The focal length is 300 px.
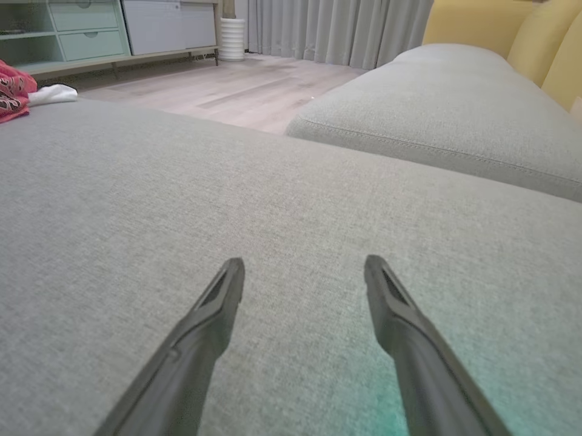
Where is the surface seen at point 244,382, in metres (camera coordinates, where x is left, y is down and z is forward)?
(0.015, 0.055, 0.095)

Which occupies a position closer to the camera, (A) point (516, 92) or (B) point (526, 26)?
(A) point (516, 92)

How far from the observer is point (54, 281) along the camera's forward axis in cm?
13.0

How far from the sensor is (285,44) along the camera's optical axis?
371.8cm

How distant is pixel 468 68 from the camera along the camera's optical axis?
96.5cm

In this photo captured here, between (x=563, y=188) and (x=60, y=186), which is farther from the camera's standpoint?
(x=563, y=188)

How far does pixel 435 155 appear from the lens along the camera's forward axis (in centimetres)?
45.0

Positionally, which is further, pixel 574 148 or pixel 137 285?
pixel 574 148

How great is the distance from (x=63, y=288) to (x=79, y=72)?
2.725m

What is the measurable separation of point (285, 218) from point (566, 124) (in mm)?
668

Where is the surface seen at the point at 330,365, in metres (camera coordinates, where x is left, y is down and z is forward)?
(-0.014, 0.052, 0.101)

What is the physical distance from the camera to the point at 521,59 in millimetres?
1469

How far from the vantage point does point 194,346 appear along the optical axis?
70mm

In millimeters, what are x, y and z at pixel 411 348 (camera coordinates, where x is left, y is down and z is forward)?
(-29, 31, 68)

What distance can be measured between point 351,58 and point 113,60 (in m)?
2.450

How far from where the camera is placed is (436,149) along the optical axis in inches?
17.69

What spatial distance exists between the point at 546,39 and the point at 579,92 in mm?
635

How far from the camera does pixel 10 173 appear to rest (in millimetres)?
212

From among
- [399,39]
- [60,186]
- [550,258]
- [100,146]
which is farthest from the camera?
[399,39]

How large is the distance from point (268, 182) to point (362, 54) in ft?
12.294

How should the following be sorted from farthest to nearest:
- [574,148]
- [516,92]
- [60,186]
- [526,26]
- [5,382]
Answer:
[526,26] → [516,92] → [574,148] → [60,186] → [5,382]

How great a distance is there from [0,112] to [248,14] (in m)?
4.144

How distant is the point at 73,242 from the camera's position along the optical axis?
0.151 metres
